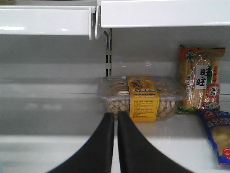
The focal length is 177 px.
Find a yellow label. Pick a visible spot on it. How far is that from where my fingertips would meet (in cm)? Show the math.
Where the fingertips would meet: pixel (115, 125), depth ~ 12.0 cm
Yellow label: pixel (141, 97), depth ~ 45.2 cm
Ahead = object depth - fingertip depth = 45.2 - 12.0 = 33.2 cm
Right of the fingertips ~ 6.9 cm
Down from the fingertips ~ 1.0 cm
Straight-line distance = sqrt(ahead**2 + right**2 + down**2) = sqrt(33.2**2 + 6.9**2 + 1.0**2) = 33.9 cm
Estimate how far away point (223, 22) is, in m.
0.19
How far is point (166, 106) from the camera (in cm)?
47.3
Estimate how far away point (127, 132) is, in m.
0.09
